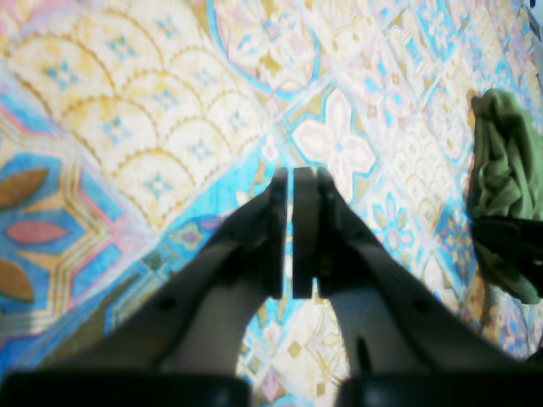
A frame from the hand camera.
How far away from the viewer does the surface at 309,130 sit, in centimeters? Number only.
20.8

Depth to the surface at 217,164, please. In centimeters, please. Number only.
16.6

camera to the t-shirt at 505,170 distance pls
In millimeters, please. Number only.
344

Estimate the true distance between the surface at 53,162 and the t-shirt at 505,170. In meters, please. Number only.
0.427

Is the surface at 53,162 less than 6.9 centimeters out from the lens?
no

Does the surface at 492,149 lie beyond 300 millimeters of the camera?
yes

